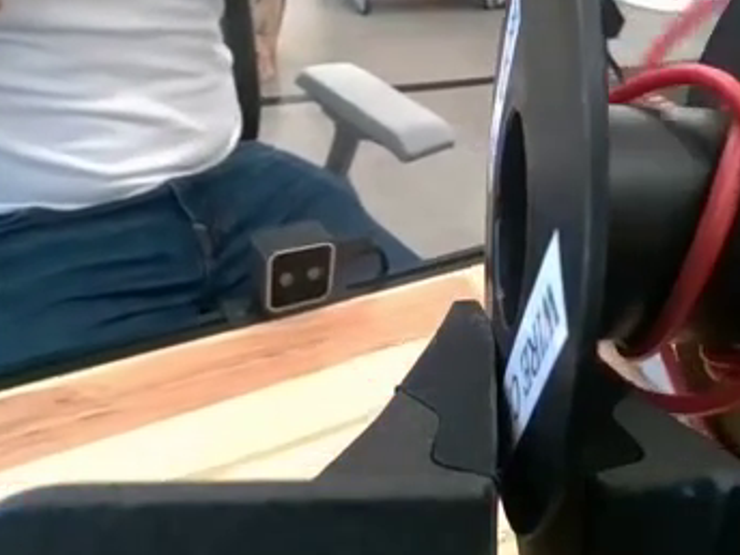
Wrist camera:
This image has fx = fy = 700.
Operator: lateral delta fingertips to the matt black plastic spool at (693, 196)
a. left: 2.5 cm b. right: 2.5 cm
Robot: b
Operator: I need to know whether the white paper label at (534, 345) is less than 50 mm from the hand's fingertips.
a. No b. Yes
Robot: b
